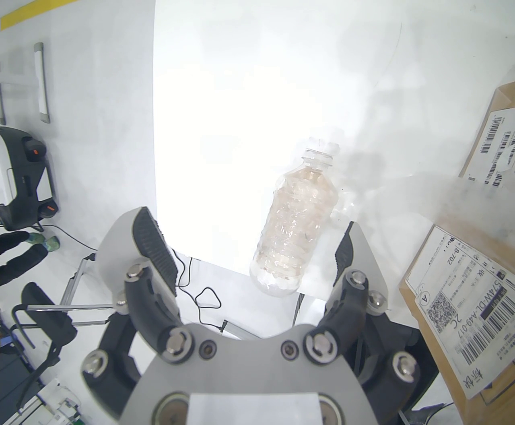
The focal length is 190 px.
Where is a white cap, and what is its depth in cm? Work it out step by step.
Pixel: (319, 145)
Edge pixels: (307, 141), (339, 151)
Size in the image = √((339 - 307)² + (151 - 141)²) = 34 px
Actual size ≈ 3.6 cm
Depth = focal length × actual size / size in the image = 190 × 3.6 / 34 = 20.1 cm
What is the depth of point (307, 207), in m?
0.245
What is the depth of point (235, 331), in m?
1.186
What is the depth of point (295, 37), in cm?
19.0
